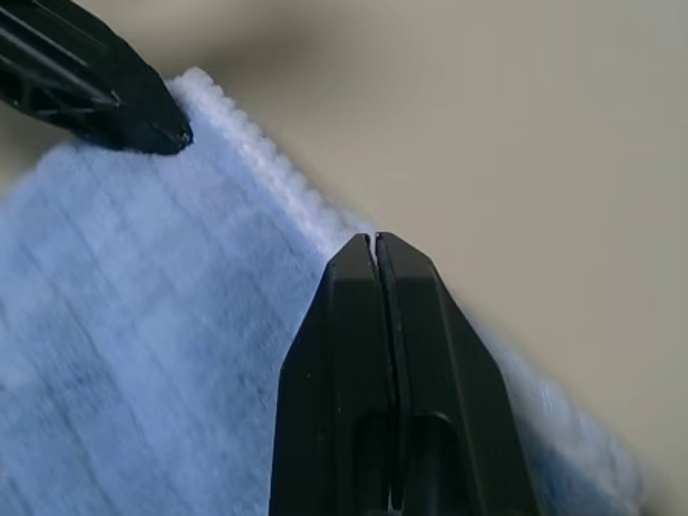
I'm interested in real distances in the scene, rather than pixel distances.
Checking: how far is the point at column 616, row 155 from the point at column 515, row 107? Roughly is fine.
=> 3 cm.
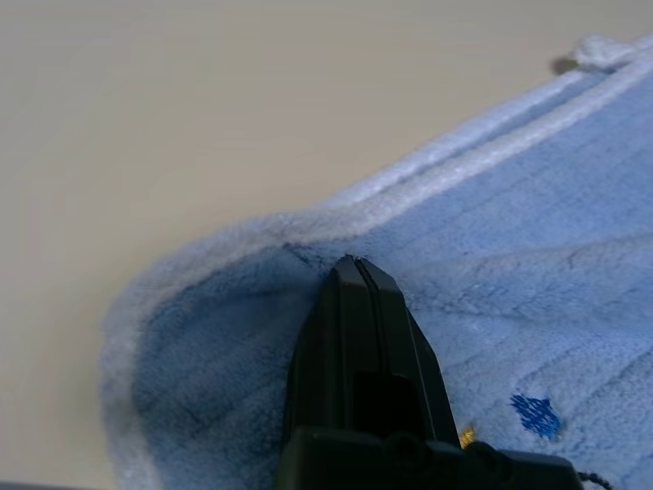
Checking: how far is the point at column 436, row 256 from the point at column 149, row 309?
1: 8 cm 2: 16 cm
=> 1
